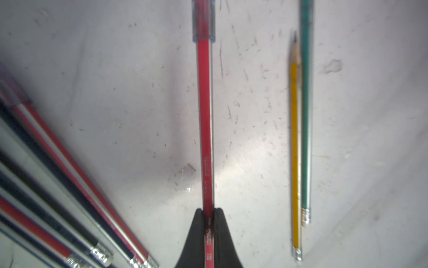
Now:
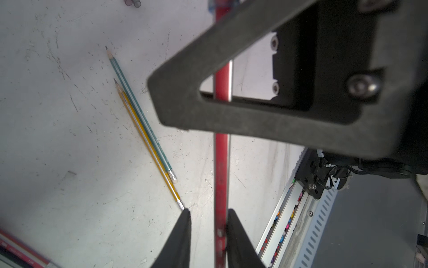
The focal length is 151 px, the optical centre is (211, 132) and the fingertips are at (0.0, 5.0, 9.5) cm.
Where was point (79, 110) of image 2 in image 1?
[223, 77]
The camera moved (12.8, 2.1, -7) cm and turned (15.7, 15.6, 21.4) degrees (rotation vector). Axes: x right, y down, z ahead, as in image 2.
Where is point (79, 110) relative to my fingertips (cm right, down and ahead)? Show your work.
Same point in image 1: (223, 77)
Lens distortion: small
Corrected for the turn = (223, 77) rotated by (-15.7, -15.6, -21.4) degrees = (170, 126)
Shift in x = 170 − 79 = 91 px
Pixels from centre = 170 − 211 = -41 px
Depth = (focal length × move right − pixels from centre × move ahead) / shift = (151 × 12.8 − (-41) × (-7)) / 91 = (1932.8 − 287) / 91 = 1645.8 / 91 = 18.1 cm
Right of the camera ≈ -15.9 cm
Down from the camera ≈ -2.4 cm
Offset = (right, down, depth) − fingertips = (-15.9, -2.4, 18.1) − (0.0, 5.0, 9.5) = (-15.9, -7.4, 8.6) cm
Would the fingertips close on that exact spot? no
